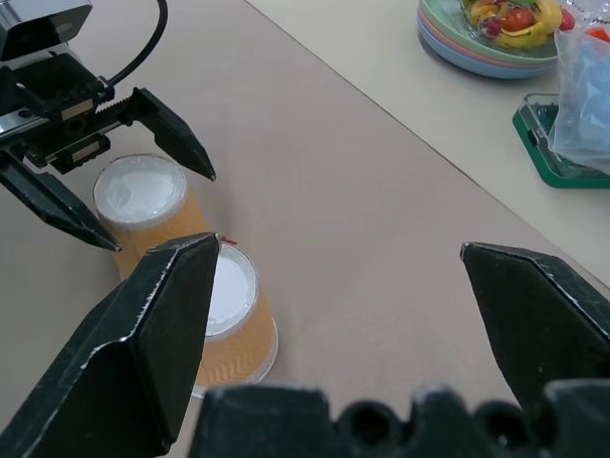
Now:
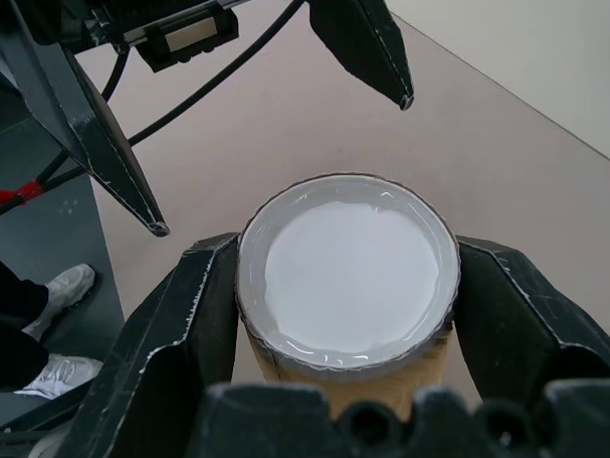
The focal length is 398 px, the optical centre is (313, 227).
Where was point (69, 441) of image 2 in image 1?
on the gripper
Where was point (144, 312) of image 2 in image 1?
on the gripper
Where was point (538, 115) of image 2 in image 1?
[342, 82]
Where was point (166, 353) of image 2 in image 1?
on the gripper
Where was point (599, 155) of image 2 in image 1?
[382, 112]
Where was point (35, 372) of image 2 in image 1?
out of view
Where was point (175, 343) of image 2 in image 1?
on the gripper
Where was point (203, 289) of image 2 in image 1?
on the gripper
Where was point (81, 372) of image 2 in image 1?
out of view
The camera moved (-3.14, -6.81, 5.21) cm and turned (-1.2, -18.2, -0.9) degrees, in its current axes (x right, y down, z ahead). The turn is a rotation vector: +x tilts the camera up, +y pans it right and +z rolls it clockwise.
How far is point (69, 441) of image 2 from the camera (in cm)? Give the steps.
Same point in image 1: it moves with the camera, so can't triangulate
Depth by eye ≈ 5.3 cm
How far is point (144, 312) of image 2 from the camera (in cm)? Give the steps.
Same point in image 1: it moves with the camera, so can't triangulate
Depth by eye ≈ 6.5 cm
